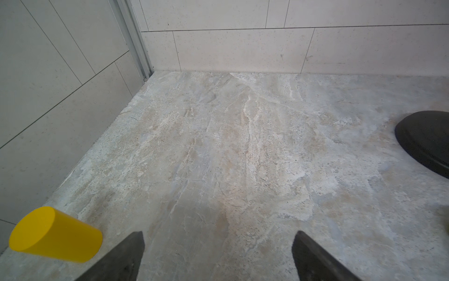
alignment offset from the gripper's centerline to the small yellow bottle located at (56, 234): 12.3 centimeters left, 2.0 centimeters down.
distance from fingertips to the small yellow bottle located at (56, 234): 12.5 centimeters.
